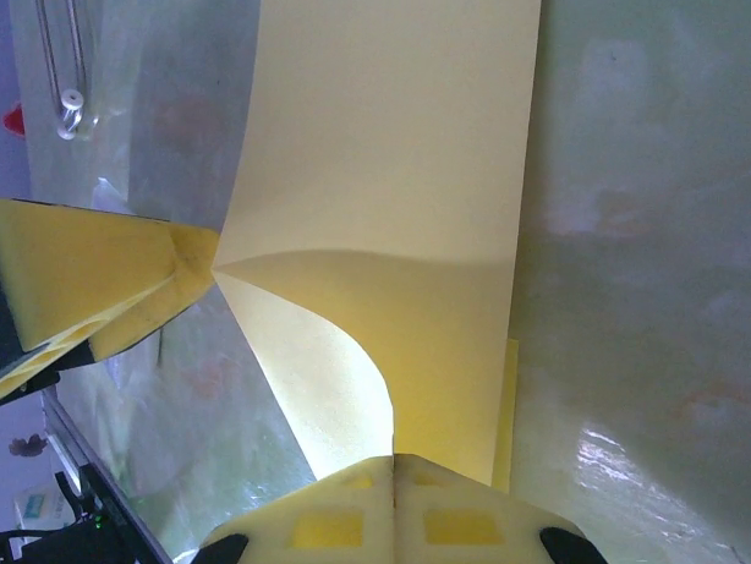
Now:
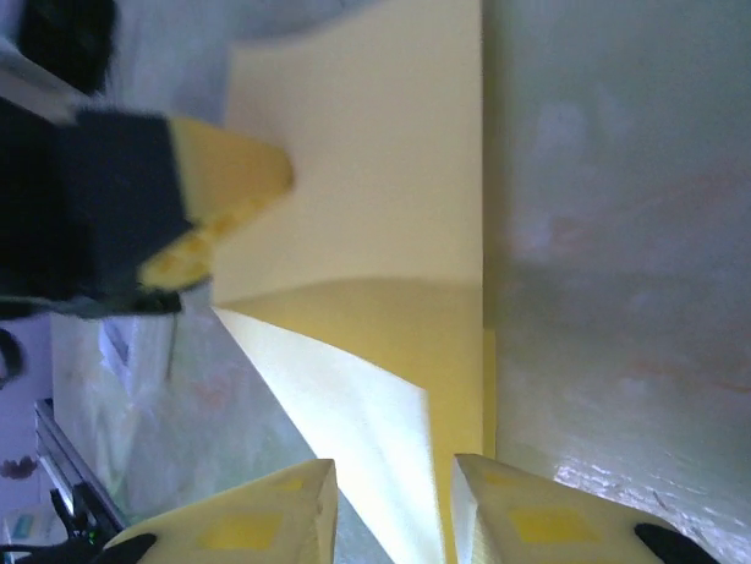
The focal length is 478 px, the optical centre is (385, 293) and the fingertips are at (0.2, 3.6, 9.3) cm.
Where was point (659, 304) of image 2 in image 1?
[749, 310]
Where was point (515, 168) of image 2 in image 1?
[552, 127]
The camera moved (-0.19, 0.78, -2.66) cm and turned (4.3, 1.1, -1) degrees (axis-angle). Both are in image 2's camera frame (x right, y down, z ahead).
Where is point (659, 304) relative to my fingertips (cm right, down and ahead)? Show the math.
In image 1: (749, 310)
Lens distortion: small
With the camera's turn undone = (749, 310) rotated by (-4.3, -1.1, 1) degrees = (736, 352)
Shift in x = 736 - 659 = 77 px
Pixels from centre = 736 - 385 = 351 px
Depth = (focal length * move right - pixels from centre * move ahead) / shift = (478 * (-0.19) - 351 * (-2.66)) / 77 = (-90.82 - (-933.66)) / 77 = 842.84 / 77 = 10.9 cm
Right of the camera = (x - centre x) * depth / focal length = (659 - 385) * 10.9 / 478 = 6.2 cm
Down from the camera = (y - centre y) * depth / focal length = (304 - 293) * 10.9 / 478 = 0.3 cm
From the fingertips = (right, down, depth) - fingertips = (6.2, 0.3, 10.9) - (0.2, 3.6, 9.3) = (6.0, -3.3, 1.6) cm
Would the fingertips close on that exact spot? no
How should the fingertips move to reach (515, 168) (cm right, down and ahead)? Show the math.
In image 1: (552, 127)
Lens distortion: small
With the camera's turn undone = (552, 127) rotated by (-4.3, -1.1, 1) degrees = (541, 170)
Shift in x = 541 - 515 = 26 px
Pixels from centre = 541 - 385 = 156 px
Depth = (focal length * move right - pixels from centre * move ahead) / shift = (478 * (-0.19) - 156 * (-2.66)) / 26 = (-90.82 - (-414.96)) / 26 = 324.14 / 26 = 12.5 cm
Right of the camera = (x - centre x) * depth / focal length = (515 - 385) * 12.5 / 478 = 3.4 cm
Down from the camera = (y - centre y) * depth / focal length = (168 - 293) * 12.5 / 478 = -3.3 cm
From the fingertips = (right, down, depth) - fingertips = (3.4, -3.3, 12.5) - (0.2, 3.6, 9.3) = (3.2, -6.9, 3.2) cm
Would the fingertips close on that exact spot? no
